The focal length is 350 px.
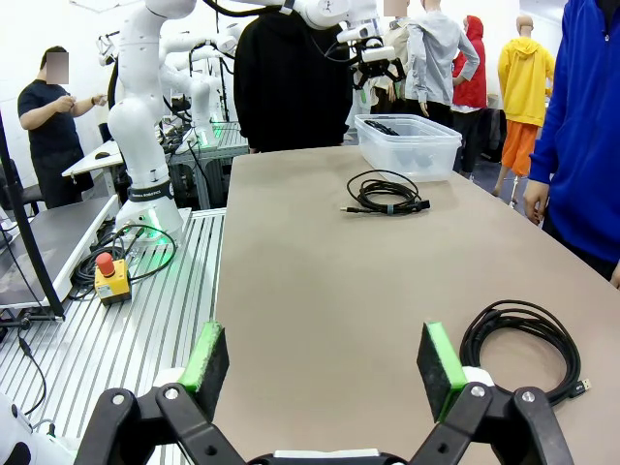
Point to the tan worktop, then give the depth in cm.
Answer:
(311,241), 57.9 cm

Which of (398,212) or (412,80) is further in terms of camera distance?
(412,80)

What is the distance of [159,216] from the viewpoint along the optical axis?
89.4 cm

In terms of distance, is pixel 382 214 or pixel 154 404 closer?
pixel 154 404

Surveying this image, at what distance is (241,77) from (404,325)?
1053mm

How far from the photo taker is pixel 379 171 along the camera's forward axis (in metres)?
0.87

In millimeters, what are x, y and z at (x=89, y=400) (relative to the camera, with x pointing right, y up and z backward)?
(-366, -259, -447)

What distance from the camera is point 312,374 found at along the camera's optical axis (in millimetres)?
338

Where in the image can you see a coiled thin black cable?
(523, 341)

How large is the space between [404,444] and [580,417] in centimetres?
19.0

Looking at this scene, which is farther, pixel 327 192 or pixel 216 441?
pixel 327 192

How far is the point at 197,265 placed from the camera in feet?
2.65

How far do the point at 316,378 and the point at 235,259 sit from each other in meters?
0.27

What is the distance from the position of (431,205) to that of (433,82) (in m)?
1.57

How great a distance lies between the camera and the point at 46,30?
6.961 ft

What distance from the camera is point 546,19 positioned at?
3.09 m

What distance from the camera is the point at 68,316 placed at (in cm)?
63.3

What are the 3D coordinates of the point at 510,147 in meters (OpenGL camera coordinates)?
(1.789, 0.860, -2.731)

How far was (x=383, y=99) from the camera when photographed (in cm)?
227.1
